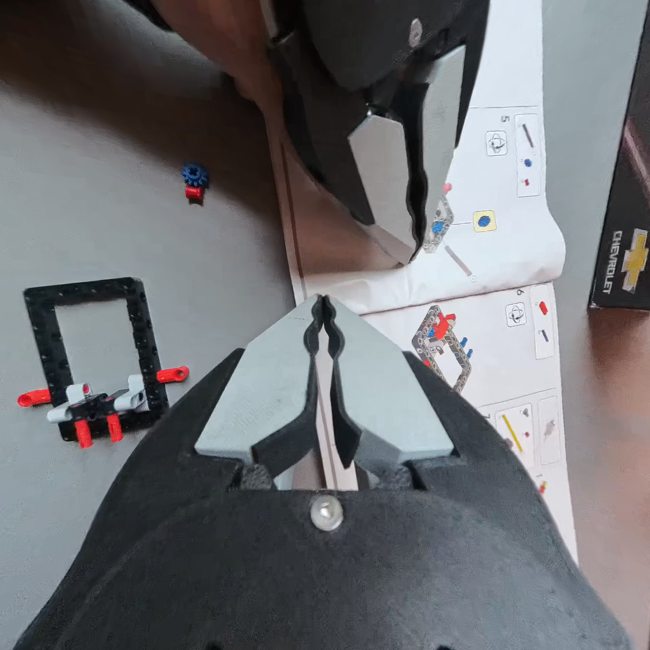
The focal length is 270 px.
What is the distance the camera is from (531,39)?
7.15 inches

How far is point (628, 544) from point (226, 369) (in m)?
0.392

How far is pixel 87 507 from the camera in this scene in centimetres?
16.9

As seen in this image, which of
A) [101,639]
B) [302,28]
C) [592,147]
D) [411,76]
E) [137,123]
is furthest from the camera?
[592,147]

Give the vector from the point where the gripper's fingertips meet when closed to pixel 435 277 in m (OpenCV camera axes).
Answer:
(0.074, -0.018, 0.030)

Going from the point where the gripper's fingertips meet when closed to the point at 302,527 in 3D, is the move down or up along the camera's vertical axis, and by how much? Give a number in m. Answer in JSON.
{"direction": "down", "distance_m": 0.050}

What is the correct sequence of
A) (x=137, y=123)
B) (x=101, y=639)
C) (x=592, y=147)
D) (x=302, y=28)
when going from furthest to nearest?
(x=592, y=147) → (x=137, y=123) → (x=302, y=28) → (x=101, y=639)

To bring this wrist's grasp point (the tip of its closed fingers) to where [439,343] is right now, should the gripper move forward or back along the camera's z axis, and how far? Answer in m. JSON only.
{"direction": "forward", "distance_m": 0.039}

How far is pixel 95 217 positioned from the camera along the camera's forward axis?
0.507ft

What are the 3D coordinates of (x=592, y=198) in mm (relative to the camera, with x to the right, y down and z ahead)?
(202, -95, 206)

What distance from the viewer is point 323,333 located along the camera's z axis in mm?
179

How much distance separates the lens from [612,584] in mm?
248

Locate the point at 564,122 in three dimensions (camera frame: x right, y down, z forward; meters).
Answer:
(0.171, -0.144, 0.194)

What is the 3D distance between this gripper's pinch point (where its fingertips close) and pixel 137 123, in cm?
14.4

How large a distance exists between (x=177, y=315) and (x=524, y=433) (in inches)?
10.44

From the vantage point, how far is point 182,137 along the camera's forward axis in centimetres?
15.8

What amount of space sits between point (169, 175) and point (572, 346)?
1.018 ft

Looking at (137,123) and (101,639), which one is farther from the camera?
(137,123)

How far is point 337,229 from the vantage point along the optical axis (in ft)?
0.578

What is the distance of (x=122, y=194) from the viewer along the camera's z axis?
155mm

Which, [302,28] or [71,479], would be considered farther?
[71,479]

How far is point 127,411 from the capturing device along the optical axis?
0.166 meters

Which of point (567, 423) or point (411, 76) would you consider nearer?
point (411, 76)

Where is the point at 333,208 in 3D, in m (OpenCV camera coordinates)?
(0.005, -0.074, 0.174)

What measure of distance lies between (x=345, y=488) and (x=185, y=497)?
0.164 meters

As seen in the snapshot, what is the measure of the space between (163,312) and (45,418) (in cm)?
9.1

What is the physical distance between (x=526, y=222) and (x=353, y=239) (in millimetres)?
117
